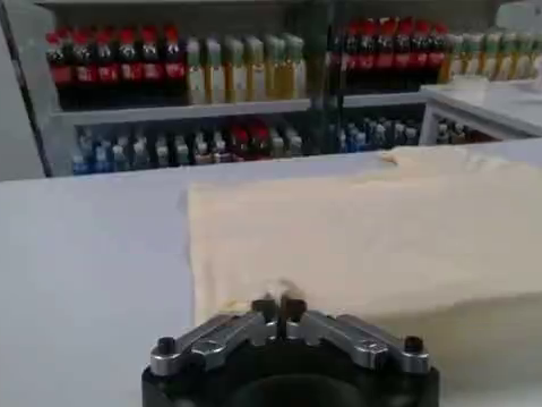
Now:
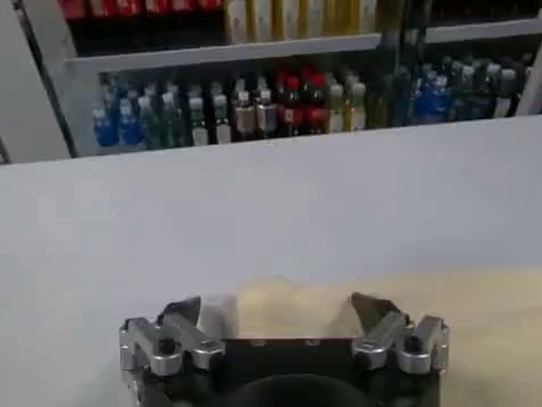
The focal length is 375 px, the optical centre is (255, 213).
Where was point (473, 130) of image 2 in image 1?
[345, 159]
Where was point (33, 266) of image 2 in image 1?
[72, 226]
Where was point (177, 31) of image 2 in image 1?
[147, 93]
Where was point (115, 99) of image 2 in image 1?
[91, 147]
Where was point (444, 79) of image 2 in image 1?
[363, 135]
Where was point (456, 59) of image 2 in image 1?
[373, 120]
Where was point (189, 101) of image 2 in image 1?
[156, 149]
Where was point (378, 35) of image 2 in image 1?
[308, 100]
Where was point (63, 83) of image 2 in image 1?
[49, 133]
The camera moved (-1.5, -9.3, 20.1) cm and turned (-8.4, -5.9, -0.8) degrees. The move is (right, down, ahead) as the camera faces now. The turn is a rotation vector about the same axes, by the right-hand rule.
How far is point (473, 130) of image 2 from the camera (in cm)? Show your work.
In image 1: (345, 159)
Lens distortion: small
Corrected for the turn = (345, 159) rotated by (8.4, 5.9, 0.8) degrees = (392, 100)
Disparity in x = 392 - 473 = -81 px
Pixels from centre = 392 - 255 = 137 px
Depth = (focal length × move right - pixels from centre × move ahead) / disparity = (375 × (-1.5) - 137 × 20.1) / (-81) = (-562.5 - 2753.7) / (-81) = -3316.2 / (-81) = 40.9 cm
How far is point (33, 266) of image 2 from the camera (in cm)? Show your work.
In image 1: (72, 226)
Lens distortion: small
Corrected for the turn = (72, 226) rotated by (8.4, 5.9, 0.8) degrees = (117, 169)
Disparity in y = 169 - 266 = -97 px
Pixels from centre = 169 - 213 = -44 px
Depth = (focal length × move down - pixels from centre × move ahead) / disparity = (375 × (-9.3) - (-44) × 20.1) / (-97) = (-3487.5 - (-884.4)) / (-97) = -2603.1 / (-97) = 26.8 cm
